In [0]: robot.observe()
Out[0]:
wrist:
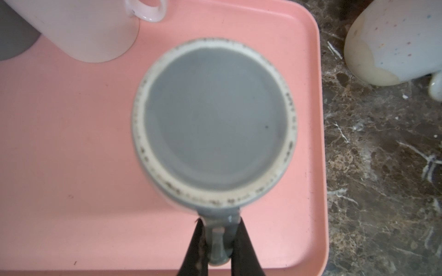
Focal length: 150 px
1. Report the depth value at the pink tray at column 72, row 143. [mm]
Approximately 136 mm.
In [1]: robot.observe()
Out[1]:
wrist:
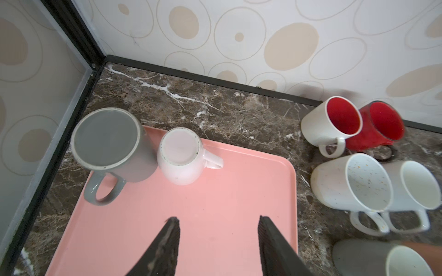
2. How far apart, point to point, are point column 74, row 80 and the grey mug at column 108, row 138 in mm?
Approximately 277 mm.
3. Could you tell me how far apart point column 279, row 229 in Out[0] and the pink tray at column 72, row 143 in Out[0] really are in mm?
Approximately 204 mm.
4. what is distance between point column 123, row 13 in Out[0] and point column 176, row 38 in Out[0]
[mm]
Approximately 48 mm.
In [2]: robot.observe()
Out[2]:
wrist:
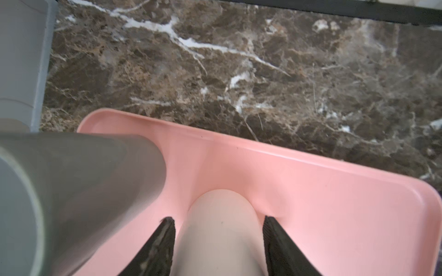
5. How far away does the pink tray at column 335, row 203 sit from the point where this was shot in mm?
Approximately 163 mm.
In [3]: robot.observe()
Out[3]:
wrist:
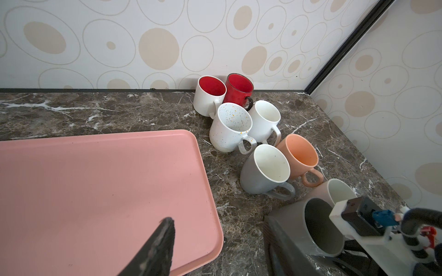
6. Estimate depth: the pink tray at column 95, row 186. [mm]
Approximately 278 mm.
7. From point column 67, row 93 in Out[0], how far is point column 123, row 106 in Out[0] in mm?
Approximately 50 mm.
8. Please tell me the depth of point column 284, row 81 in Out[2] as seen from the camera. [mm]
Approximately 170 mm.
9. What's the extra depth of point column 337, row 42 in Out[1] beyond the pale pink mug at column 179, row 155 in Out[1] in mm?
Approximately 102 mm.
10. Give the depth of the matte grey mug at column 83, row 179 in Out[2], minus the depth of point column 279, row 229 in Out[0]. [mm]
-72 mm.
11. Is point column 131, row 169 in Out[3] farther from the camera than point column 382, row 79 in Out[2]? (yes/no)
Yes.
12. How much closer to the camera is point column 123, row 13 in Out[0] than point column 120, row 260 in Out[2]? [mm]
46 mm.
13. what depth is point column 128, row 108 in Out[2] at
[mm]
Approximately 178 mm.
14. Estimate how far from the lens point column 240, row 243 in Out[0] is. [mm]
Approximately 61 mm.
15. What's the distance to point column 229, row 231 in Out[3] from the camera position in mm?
Approximately 308 mm.
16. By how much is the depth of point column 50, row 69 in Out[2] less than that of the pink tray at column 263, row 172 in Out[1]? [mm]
141 mm.
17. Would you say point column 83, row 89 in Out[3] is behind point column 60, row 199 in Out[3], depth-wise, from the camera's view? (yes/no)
Yes.
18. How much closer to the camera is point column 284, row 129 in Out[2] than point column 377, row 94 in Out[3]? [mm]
447 mm.
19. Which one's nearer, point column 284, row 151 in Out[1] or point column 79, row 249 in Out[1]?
Point column 79, row 249 in Out[1].
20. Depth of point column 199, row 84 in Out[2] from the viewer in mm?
Approximately 175 mm.
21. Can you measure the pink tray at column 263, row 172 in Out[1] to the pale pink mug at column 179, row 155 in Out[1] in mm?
Approximately 194 mm.
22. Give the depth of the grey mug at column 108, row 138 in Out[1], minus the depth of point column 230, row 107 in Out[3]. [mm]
-204 mm.
